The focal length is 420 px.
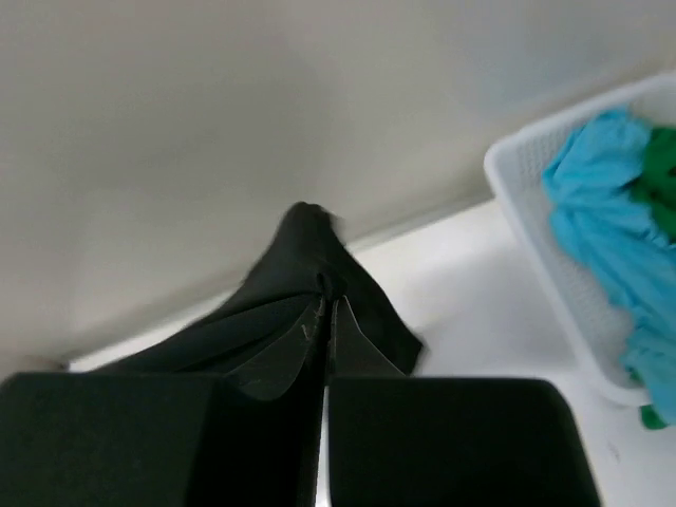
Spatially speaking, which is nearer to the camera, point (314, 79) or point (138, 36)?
point (138, 36)

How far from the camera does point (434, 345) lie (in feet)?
1.924

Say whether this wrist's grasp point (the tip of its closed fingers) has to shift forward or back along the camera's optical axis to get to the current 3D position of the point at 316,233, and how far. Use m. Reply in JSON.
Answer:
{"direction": "forward", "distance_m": 0.058}

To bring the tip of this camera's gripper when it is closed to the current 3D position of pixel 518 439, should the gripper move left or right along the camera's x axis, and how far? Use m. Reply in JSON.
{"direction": "right", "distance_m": 0.019}

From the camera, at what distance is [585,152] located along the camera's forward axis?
52.5 centimetres

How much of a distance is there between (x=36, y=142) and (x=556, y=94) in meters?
0.575

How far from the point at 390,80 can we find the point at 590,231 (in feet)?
1.062

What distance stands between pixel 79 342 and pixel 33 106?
23.73 inches

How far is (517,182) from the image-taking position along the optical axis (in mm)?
587

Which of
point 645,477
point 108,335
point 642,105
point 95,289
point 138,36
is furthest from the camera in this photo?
point 108,335

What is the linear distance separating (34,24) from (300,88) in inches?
8.44

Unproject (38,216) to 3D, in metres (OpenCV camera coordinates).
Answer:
(-0.364, -0.041, 0.483)

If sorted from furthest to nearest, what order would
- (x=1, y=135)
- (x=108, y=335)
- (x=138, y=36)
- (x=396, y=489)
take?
1. (x=108, y=335)
2. (x=1, y=135)
3. (x=138, y=36)
4. (x=396, y=489)

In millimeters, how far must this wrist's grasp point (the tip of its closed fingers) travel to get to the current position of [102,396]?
117

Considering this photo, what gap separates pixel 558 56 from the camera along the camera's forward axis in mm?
454

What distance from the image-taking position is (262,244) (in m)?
0.650

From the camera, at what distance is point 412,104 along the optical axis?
0.465 meters

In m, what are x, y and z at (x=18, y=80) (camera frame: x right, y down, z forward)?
(-0.273, -0.141, 0.341)

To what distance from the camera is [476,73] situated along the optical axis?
1.470 feet

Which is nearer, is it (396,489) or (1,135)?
(396,489)

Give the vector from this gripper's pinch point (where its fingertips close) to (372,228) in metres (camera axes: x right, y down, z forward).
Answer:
(0.047, -0.055, 0.532)

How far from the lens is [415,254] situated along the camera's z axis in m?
0.656

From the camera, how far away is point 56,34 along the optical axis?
314 mm

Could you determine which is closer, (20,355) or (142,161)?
(142,161)

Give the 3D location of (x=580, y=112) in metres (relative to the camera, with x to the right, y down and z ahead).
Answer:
(0.299, -0.177, 0.528)

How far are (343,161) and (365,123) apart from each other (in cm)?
6.4

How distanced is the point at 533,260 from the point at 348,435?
0.500 meters
